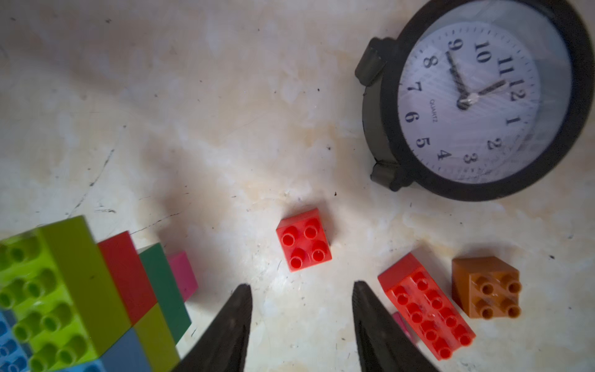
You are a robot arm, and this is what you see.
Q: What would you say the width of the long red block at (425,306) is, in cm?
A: 3.1 cm.
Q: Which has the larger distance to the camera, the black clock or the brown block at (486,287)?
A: The brown block.
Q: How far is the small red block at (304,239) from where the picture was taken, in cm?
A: 14.6 cm.
